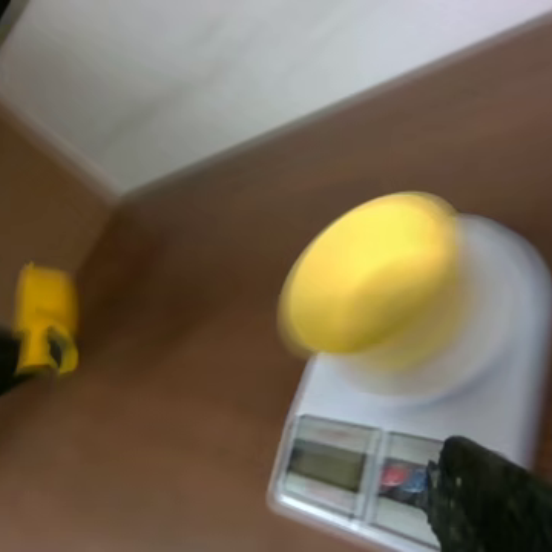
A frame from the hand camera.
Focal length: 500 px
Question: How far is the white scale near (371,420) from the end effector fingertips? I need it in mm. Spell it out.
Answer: Two hundred fifty-five millimetres.

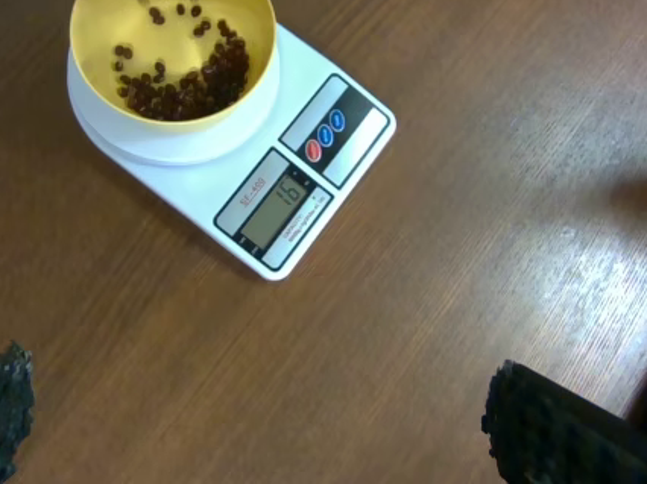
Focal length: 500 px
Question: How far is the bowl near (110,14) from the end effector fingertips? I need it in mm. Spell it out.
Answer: Two hundred eighty-nine millimetres.

